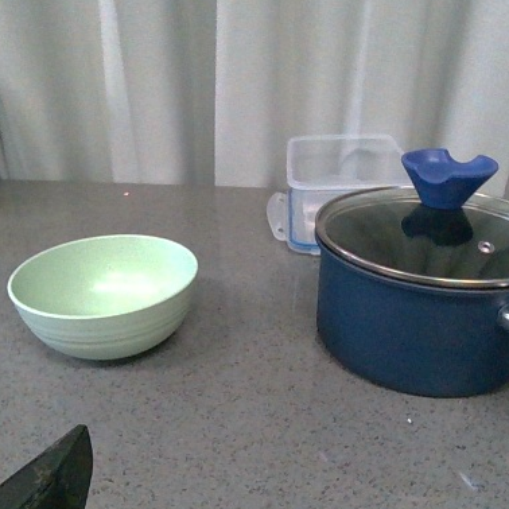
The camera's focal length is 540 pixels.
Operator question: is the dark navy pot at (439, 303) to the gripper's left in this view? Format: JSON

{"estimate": false}

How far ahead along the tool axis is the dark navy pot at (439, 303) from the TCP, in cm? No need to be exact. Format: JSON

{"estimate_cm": 19}

